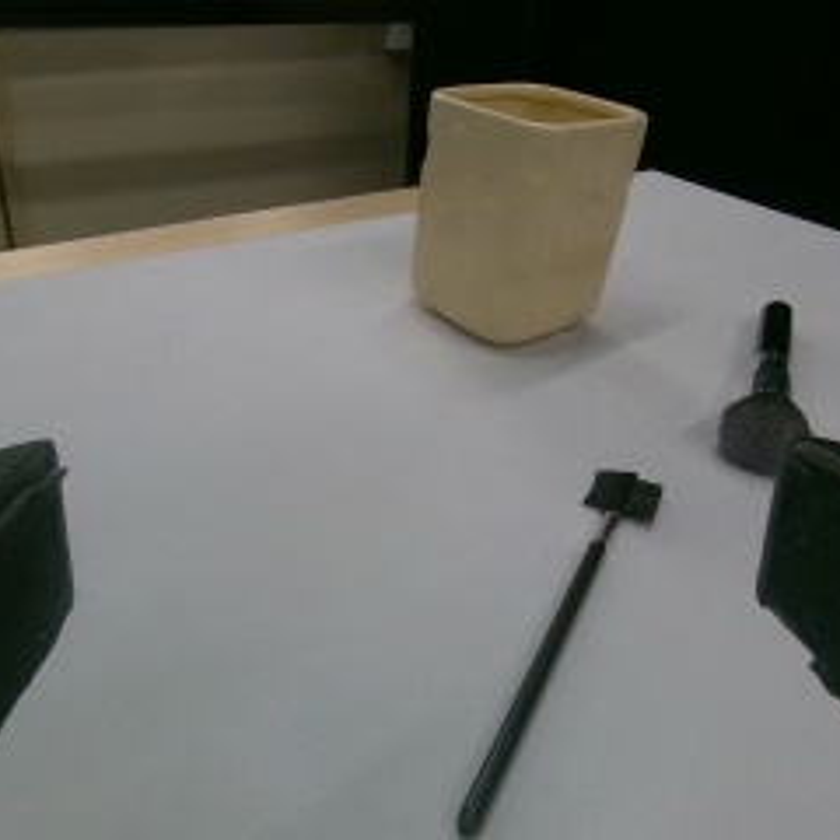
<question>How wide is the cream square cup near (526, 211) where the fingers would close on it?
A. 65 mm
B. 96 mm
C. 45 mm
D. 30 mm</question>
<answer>B.</answer>
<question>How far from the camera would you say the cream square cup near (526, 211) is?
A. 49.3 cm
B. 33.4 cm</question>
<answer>B.</answer>
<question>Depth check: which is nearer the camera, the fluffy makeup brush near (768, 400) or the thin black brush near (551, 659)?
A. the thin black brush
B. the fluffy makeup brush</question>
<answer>A.</answer>
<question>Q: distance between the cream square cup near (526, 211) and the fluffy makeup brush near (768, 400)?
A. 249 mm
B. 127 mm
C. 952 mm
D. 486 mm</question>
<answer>B.</answer>
